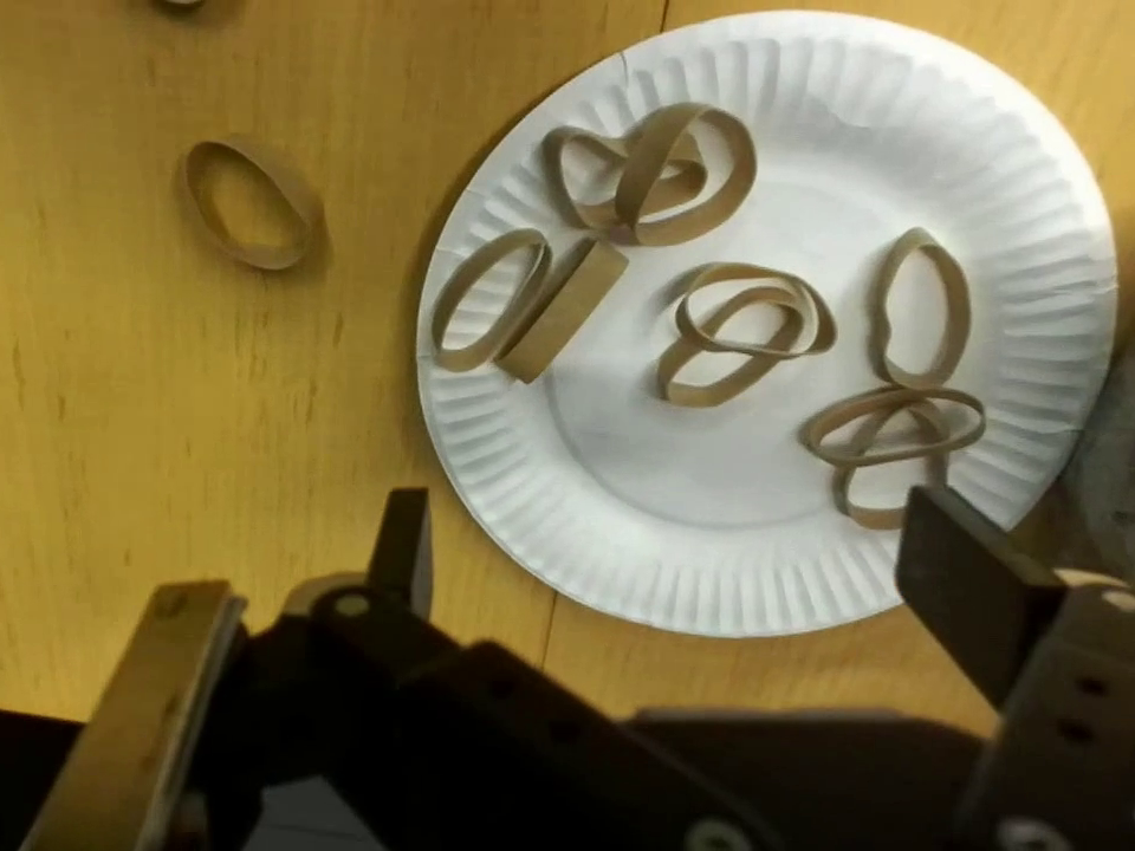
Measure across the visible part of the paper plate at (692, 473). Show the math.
Actual span ~ 23.0 cm
Edges: (474, 518), (1058, 123)
Span in the image = sqrt((1058 - 474)**2 + (518 - 123)**2) = 705 px
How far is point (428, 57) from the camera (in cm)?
26.6
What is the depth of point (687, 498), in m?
0.337
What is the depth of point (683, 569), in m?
0.352
